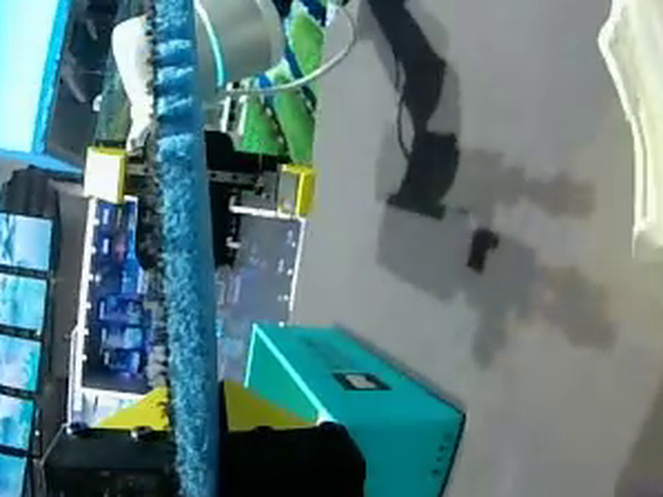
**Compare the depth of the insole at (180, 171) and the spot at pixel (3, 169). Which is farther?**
The spot at pixel (3, 169) is more distant.

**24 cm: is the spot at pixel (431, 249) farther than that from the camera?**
Yep.

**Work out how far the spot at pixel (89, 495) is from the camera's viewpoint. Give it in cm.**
It's roughly 6.4 cm from the lens.

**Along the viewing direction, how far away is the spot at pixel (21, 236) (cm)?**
Somewhere near 533.4 cm.

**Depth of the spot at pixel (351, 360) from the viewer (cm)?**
Its depth is about 59.4 cm.

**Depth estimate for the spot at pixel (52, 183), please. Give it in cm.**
About 546.7 cm.

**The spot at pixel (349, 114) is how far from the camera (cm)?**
I'd say 81.6 cm.

